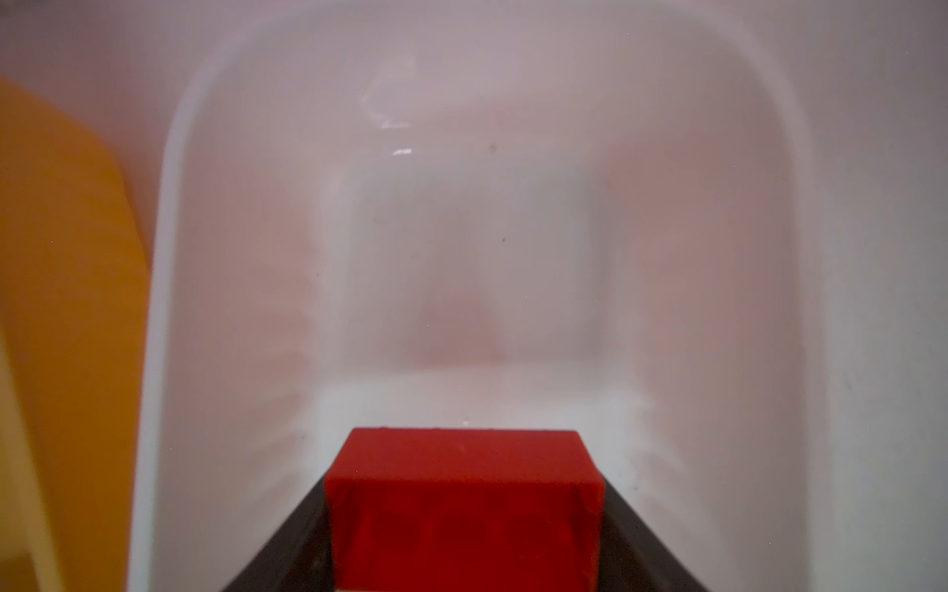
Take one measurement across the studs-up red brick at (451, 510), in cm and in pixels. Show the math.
True span ≈ 6.0 cm
Edge pixels: (329, 510), (602, 510)
Span in pixels = 602 − 329 = 273 px
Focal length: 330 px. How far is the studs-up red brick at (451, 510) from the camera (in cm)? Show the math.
Distance from the camera = focal length × true span ÷ span in pixels = 330 × 6.0 ÷ 273 = 7.3 cm
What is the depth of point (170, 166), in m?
0.09
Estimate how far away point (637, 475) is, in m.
0.13
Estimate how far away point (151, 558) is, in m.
0.08
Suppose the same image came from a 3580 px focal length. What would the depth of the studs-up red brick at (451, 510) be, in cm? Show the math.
Distance from the camera = focal length × true span ÷ span in pixels = 3580 × 6.0 ÷ 273 = 78.7 cm
